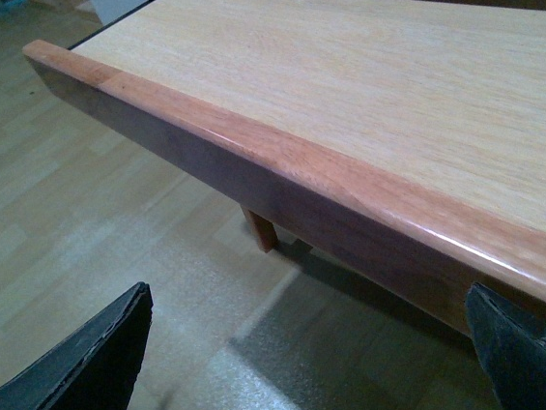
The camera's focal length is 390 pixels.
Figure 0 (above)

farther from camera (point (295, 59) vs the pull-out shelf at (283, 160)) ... point (295, 59)
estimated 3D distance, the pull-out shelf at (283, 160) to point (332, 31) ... 14.8 cm
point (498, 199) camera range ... 14.5 cm
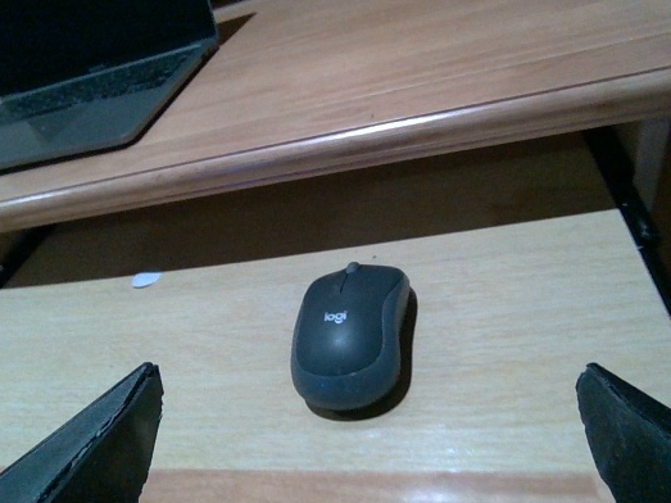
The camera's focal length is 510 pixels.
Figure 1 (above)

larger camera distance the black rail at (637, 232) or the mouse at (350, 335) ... the black rail
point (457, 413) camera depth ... 22.6 cm
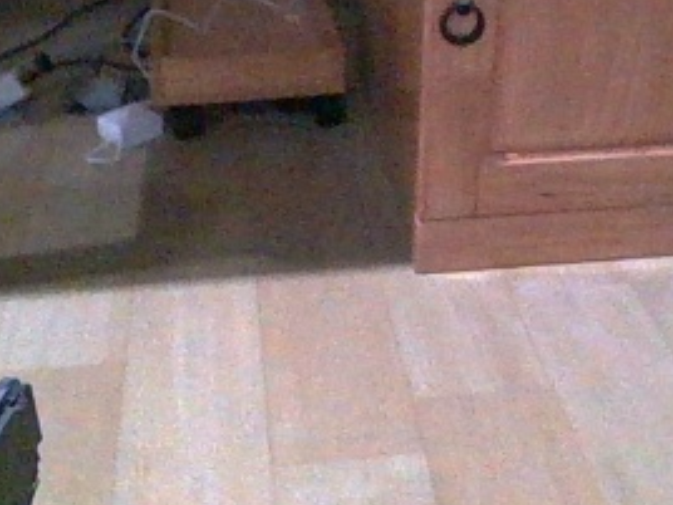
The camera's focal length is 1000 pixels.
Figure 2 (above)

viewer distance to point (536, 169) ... 101.8 cm
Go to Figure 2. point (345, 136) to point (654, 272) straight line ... 45.7 cm
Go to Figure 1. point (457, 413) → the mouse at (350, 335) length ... 5.8 cm
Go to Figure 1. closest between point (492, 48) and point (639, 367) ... point (639, 367)
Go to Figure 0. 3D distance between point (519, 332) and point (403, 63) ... 17.6 cm
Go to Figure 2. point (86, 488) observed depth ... 83.1 cm
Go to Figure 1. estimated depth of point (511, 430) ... 21.4 cm
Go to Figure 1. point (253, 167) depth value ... 30.8 cm
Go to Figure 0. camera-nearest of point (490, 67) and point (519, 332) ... point (519, 332)
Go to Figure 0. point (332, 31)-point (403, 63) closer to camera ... point (403, 63)
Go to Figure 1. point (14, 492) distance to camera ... 6.4 cm
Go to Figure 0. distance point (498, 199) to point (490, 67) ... 9.1 cm
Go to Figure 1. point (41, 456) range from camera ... 7.1 cm
